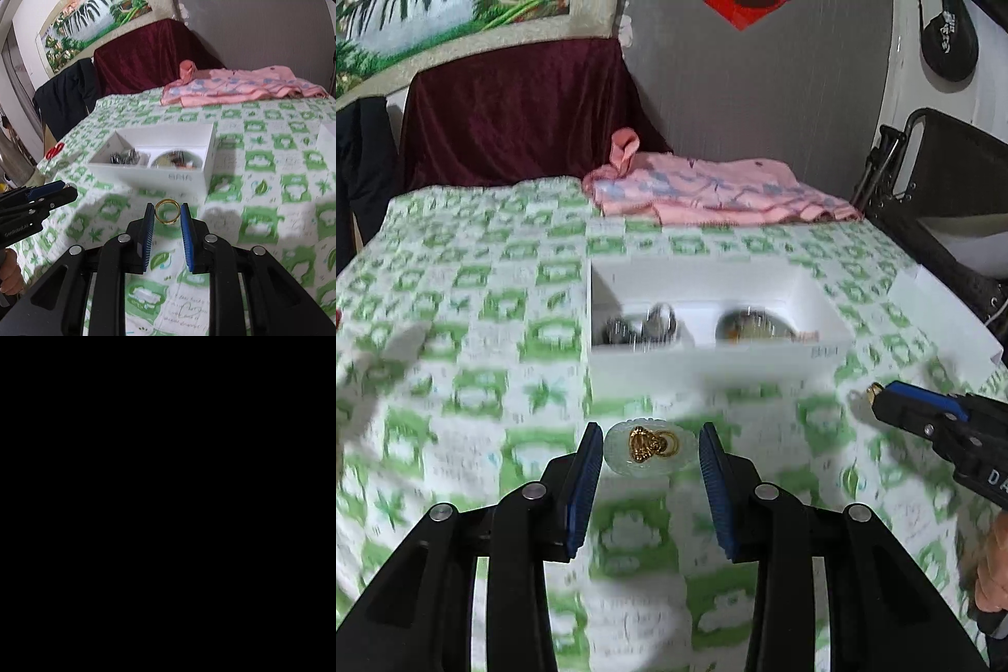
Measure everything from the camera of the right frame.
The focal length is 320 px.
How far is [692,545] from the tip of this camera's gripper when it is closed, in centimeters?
6.6

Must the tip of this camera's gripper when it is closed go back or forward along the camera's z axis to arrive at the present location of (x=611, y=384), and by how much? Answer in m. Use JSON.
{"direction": "forward", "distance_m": 0.057}

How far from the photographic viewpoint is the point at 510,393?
0.602ft

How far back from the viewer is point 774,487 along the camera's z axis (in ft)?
0.258

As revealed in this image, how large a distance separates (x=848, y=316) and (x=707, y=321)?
160 millimetres

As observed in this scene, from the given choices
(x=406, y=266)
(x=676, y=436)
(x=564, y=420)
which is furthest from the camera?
(x=406, y=266)

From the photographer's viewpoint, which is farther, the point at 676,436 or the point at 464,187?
the point at 464,187

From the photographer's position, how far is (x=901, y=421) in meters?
0.134

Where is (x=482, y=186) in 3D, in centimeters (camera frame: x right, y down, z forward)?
(-34.3, -28.4, 46.5)

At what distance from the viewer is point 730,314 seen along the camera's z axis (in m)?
0.257

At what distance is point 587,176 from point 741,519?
1.651 ft

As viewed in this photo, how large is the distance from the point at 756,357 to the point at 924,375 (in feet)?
0.707

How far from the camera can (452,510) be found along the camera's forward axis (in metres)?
0.059

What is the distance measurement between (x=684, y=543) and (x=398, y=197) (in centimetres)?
71.9

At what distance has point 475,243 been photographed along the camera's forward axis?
32.3cm

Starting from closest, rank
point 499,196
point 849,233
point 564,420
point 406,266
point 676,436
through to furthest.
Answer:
1. point 676,436
2. point 564,420
3. point 406,266
4. point 499,196
5. point 849,233

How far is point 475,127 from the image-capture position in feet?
1.305

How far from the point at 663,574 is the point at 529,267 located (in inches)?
11.19

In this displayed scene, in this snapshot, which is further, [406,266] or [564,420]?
[406,266]

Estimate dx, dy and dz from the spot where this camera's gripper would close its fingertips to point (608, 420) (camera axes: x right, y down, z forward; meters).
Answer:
(-0.029, 0.009, 0.054)

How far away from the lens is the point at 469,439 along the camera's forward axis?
15.4cm

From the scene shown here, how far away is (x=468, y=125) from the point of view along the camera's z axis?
0.391 meters

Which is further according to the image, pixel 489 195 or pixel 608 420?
pixel 489 195

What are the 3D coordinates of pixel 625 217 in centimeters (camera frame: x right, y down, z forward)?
(-5.8, -15.3, 38.9)

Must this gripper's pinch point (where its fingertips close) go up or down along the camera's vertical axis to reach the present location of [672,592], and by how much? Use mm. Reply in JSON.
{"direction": "down", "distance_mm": 79}

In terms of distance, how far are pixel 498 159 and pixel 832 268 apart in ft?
1.879

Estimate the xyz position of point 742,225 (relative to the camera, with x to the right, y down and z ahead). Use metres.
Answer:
(0.100, -0.154, 0.420)
